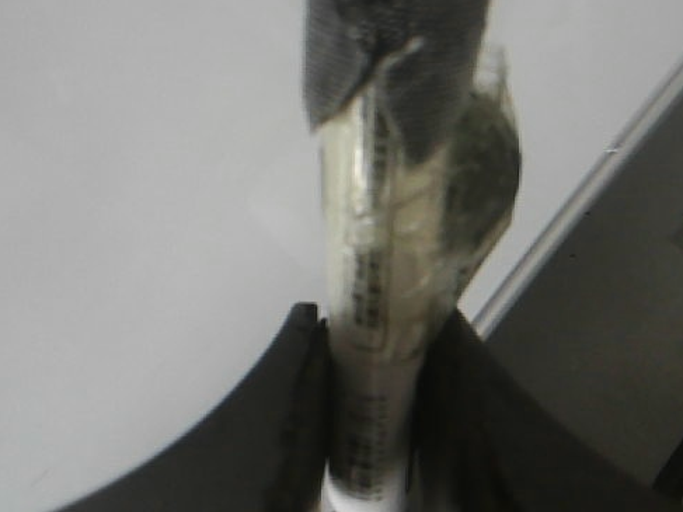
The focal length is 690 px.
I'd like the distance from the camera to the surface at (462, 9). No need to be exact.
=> 0.07 m, roughly.
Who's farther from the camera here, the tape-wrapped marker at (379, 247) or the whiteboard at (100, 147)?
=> The whiteboard sits farther back.
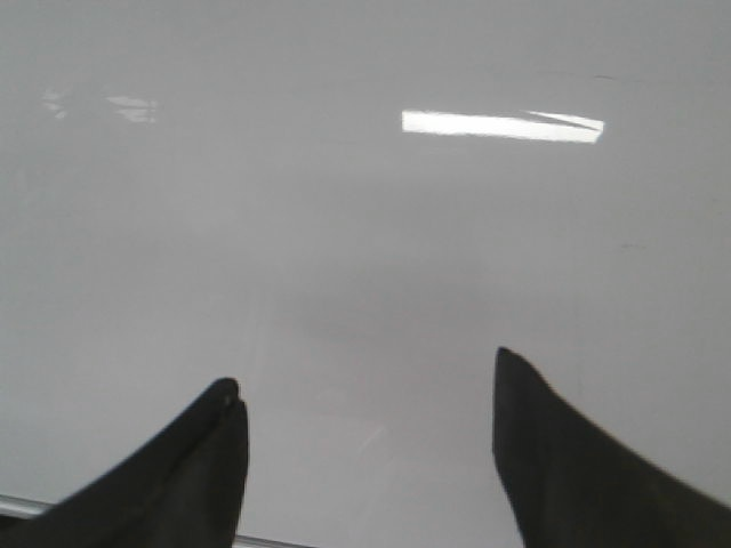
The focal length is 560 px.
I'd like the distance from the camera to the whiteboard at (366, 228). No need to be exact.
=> 0.37 m, roughly.
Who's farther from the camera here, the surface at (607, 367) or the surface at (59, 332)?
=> The surface at (59, 332) sits farther back.
